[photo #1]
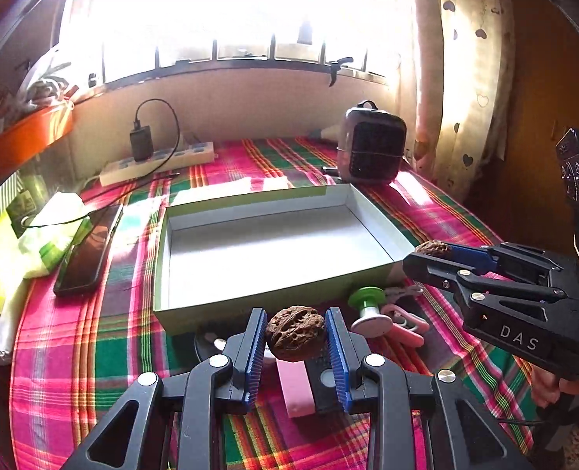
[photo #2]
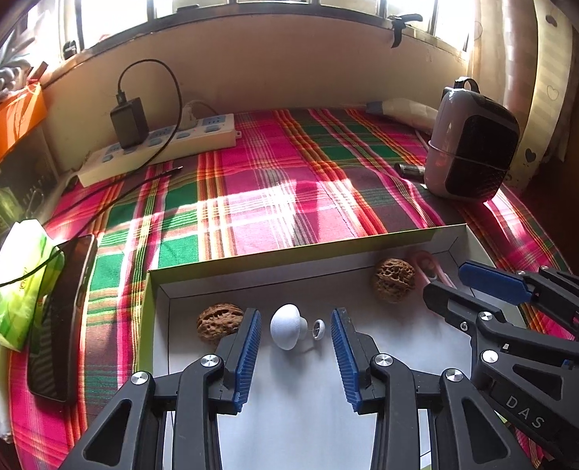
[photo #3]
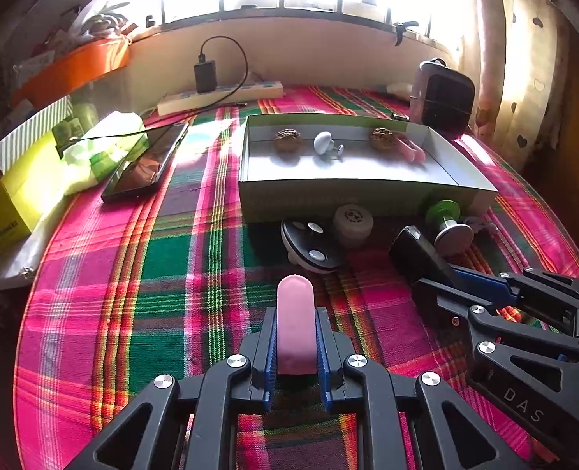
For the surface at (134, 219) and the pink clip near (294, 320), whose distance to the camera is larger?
The surface at (134, 219)
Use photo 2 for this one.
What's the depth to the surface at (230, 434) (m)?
0.095 metres
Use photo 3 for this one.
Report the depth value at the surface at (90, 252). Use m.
0.155 metres
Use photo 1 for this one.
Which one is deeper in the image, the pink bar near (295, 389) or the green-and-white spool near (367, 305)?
The green-and-white spool
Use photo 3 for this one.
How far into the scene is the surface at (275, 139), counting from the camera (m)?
0.234 metres
